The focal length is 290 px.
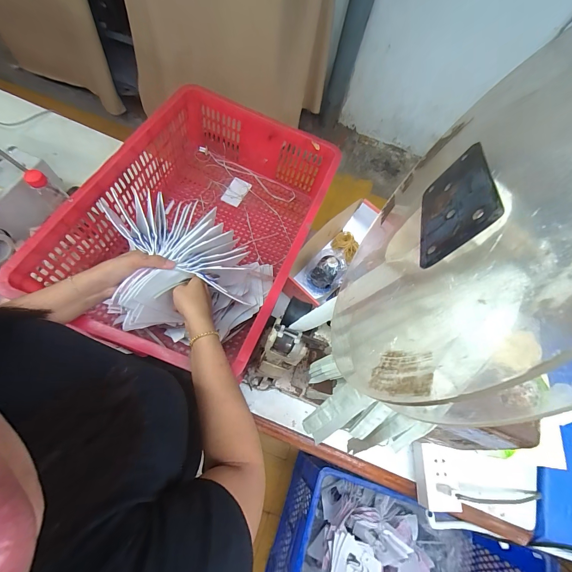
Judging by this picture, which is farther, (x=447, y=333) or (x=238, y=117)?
(x=238, y=117)

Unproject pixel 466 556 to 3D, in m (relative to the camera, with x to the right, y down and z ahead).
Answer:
(0.706, 1.057, 1.129)

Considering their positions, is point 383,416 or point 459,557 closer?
point 383,416

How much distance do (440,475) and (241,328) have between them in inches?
20.32

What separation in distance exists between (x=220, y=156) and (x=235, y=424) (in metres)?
0.727

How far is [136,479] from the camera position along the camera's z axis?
200 mm

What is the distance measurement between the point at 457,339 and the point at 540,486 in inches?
31.01

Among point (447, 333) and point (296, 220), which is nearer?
point (447, 333)

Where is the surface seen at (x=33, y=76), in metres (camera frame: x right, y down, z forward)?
(-1.524, -1.267, 1.745)

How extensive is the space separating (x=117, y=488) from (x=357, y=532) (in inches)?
49.43

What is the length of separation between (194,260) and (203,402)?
0.224m

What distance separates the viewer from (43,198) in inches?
23.54

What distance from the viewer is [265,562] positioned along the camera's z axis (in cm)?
112.4

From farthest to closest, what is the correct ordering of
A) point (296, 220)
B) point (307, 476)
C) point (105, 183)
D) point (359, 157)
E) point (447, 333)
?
point (359, 157)
point (307, 476)
point (296, 220)
point (105, 183)
point (447, 333)

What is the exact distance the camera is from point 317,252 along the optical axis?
77.0cm

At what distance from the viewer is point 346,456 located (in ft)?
2.124

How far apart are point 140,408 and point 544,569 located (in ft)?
4.460

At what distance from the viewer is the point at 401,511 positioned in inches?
46.28

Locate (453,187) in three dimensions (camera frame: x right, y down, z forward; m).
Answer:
(0.089, -0.052, 0.153)

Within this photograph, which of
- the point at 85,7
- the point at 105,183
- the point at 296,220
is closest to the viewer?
the point at 105,183

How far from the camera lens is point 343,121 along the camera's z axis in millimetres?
1900

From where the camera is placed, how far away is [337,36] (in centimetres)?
156.9

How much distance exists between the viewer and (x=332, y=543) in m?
1.038
